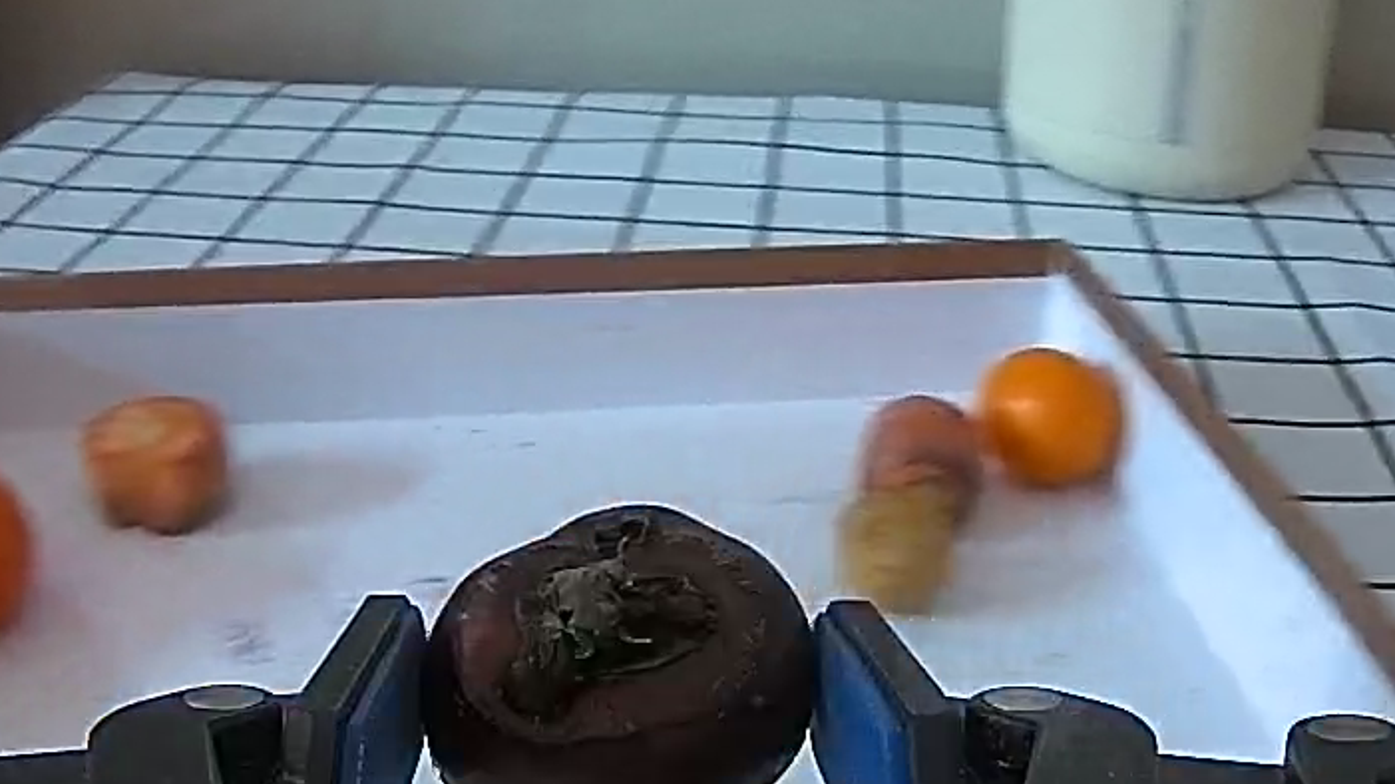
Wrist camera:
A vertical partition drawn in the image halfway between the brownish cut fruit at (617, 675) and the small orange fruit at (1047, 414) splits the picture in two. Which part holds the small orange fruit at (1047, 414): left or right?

right

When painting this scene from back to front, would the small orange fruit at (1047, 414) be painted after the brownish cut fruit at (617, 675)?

no

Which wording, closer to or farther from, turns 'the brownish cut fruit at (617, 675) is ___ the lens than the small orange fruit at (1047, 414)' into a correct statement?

closer to

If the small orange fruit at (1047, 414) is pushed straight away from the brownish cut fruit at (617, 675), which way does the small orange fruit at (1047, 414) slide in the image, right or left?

right

